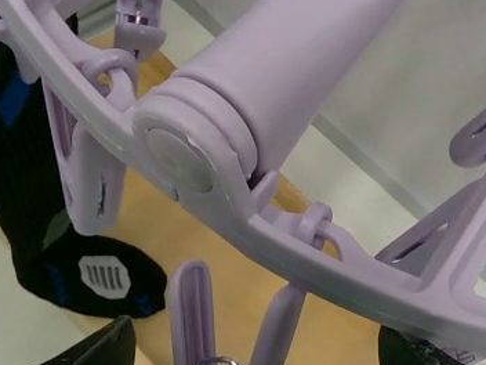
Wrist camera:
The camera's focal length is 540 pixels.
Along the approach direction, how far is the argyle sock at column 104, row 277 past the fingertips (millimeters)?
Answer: Around 200 millimeters.
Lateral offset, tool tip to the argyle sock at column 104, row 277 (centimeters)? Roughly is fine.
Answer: Left by 13 centimeters.
